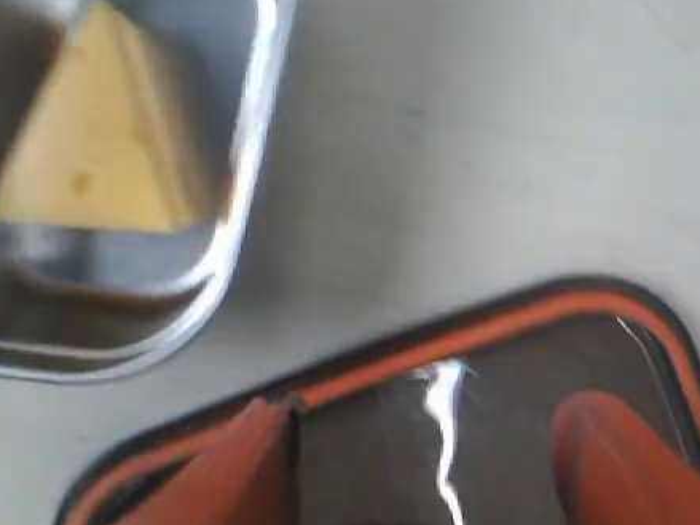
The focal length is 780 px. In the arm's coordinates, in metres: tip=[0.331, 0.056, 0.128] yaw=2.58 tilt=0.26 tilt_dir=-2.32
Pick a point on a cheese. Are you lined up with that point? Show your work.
Cheese: pixel (102, 157)
Going straight down, the gripper lands at: (412, 291)
Error right in the picture: about -0.090 m
Error up in the picture: about 0.043 m
Picture right, in the arm's axes = (cos(yaw), sin(yaw)) = (cos(2.58), sin(2.58)) = (-0.846, 0.533)
Picture up, in the arm's axes = (-sin(yaw), cos(yaw)) = (-0.533, -0.846)
Move = error right * picture right + error up * picture up = -0.090 * (-0.846, 0.533) + 0.043 * (-0.533, -0.846) = (0.053, -0.084) m
Goal = tip + move = (0.331, 0.056) + (0.053, -0.084) = (0.384, -0.028) m
Length of the move = sqrt(0.053^2 + (-0.084)^2) = 0.099 m
Lined up (within 0.02 m)? 0.099 >= 0.02, so no
